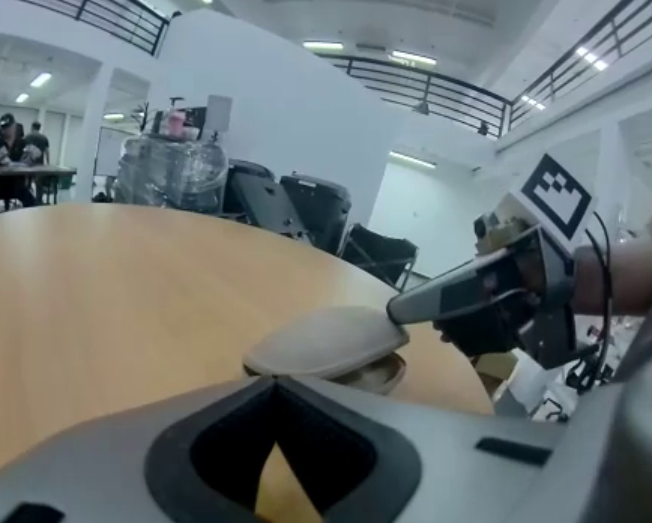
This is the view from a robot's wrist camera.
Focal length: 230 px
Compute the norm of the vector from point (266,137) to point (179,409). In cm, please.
269.6 centimeters.

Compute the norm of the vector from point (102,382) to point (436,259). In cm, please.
532.5 centimeters.

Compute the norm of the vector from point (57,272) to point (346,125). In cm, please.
258.7 centimeters.

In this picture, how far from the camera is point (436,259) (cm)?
479.9 centimeters.

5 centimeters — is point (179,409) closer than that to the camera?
No.

